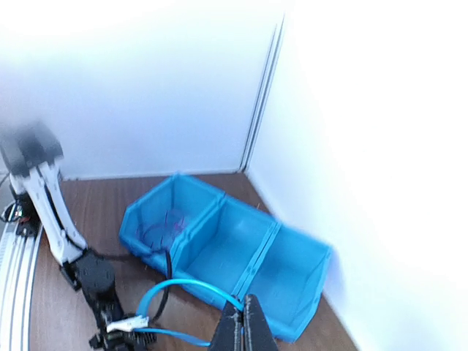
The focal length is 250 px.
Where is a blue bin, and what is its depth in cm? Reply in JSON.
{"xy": [220, 252], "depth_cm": 62.1}
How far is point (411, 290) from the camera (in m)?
0.378
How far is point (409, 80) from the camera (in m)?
0.380
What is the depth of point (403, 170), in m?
0.415
